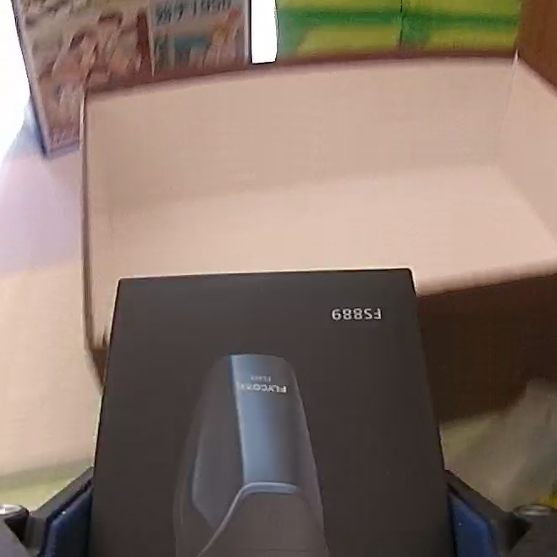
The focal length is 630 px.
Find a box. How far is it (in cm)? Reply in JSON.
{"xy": [271, 505], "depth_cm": 11.9}
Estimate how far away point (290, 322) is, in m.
0.15
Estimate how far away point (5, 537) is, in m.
0.09
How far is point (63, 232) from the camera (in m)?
0.47
